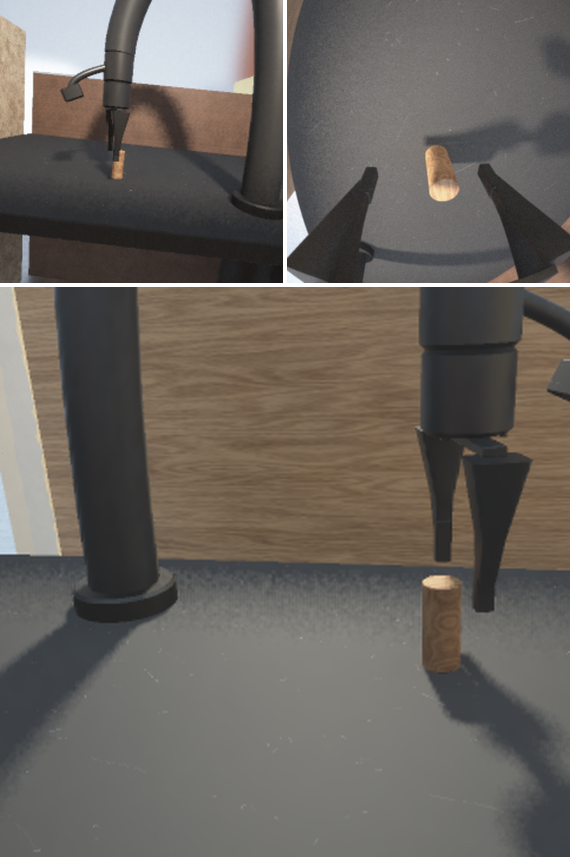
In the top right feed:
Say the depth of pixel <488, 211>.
Pixel <488, 211> sits about 247 mm away.
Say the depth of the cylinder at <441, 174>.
The cylinder at <441, 174> sits about 137 mm away.
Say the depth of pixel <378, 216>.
Pixel <378, 216> sits about 232 mm away.
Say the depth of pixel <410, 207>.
Pixel <410, 207> sits about 226 mm away.
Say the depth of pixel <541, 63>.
Pixel <541, 63> sits about 149 mm away.
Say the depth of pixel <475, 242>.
Pixel <475, 242> sits about 294 mm away.
